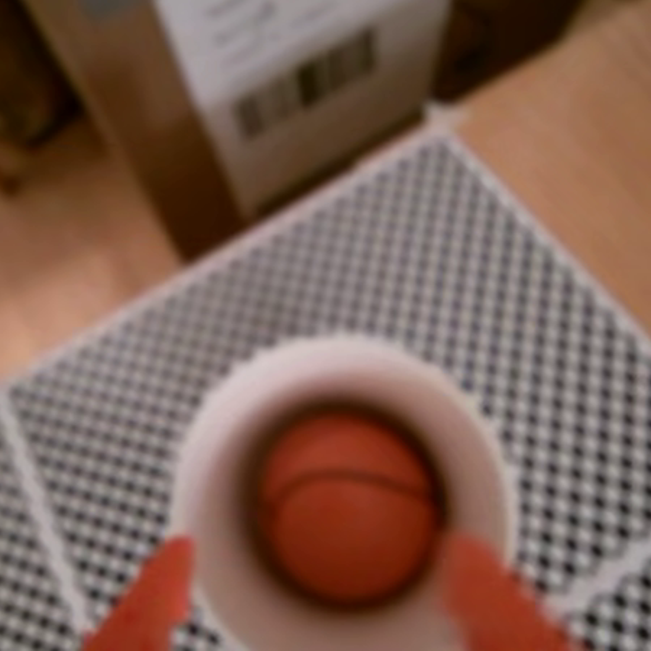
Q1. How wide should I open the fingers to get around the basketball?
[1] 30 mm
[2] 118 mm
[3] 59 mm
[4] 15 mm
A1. [3] 59 mm

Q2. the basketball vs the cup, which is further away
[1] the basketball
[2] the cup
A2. [1] the basketball

